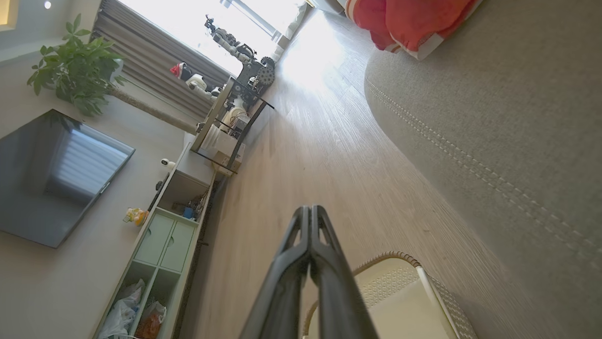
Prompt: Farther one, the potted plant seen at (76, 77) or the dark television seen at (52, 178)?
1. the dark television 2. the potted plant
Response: 2

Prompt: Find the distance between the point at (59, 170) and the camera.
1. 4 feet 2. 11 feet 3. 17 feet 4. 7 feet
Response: 4

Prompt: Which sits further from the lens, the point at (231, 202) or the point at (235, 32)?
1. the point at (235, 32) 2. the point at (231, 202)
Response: 1

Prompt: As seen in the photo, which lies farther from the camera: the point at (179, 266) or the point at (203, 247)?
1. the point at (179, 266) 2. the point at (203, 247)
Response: 2

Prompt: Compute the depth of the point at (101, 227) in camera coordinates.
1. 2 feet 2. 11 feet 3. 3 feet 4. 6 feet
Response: 4

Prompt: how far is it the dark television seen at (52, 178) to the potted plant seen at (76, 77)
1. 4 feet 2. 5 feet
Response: 2

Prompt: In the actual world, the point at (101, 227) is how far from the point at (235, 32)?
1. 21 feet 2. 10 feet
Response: 2

